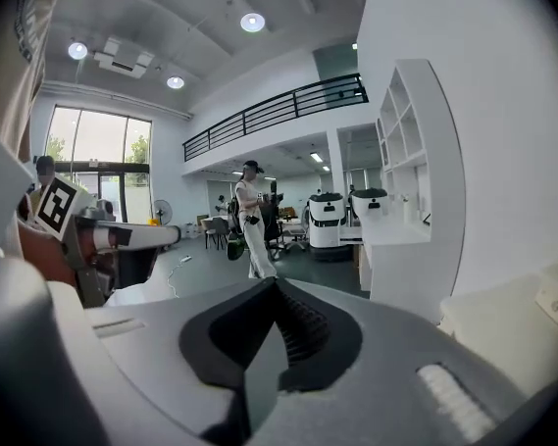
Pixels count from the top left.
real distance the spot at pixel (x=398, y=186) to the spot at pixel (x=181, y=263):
3.60 m.
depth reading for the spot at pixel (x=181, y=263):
2.64 m.
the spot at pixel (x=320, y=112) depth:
2.50 m.
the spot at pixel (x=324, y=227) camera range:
2.18 m.
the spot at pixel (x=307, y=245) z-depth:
2.92 m.
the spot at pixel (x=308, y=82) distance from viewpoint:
2.52 m.
